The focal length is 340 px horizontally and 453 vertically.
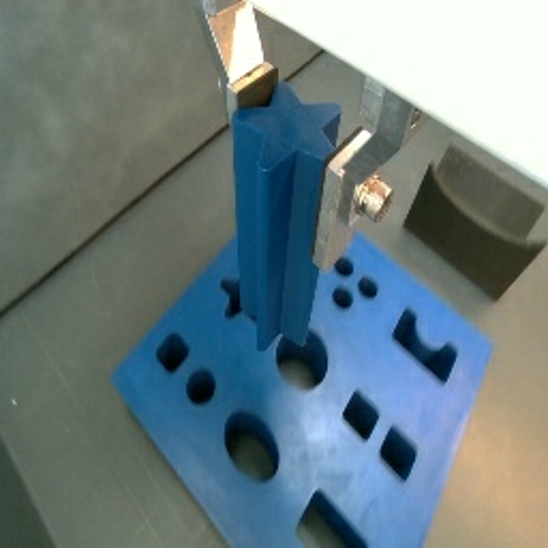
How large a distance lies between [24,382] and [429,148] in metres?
0.530

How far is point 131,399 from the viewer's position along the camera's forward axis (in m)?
0.254

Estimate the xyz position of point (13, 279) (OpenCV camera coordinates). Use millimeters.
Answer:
(-255, 2, 334)

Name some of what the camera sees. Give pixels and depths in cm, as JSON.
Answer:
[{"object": "peg", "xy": [275, 236], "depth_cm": 13.4}]

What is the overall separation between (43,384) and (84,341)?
4.3 cm

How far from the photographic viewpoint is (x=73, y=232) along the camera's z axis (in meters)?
0.364

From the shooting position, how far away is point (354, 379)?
0.270 meters

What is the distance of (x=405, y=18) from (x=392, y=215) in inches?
14.50

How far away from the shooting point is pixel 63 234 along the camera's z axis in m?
0.358

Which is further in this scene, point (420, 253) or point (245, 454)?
point (420, 253)

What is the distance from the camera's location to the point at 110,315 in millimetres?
339

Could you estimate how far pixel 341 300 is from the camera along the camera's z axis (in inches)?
12.50

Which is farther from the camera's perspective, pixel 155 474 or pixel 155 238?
pixel 155 238

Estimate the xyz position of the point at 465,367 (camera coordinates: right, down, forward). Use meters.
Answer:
(0.166, 0.057, 0.279)

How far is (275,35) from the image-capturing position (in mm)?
496

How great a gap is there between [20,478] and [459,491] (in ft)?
1.199

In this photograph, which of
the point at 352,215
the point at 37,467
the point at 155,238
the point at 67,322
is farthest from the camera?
the point at 155,238

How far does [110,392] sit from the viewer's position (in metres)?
0.305
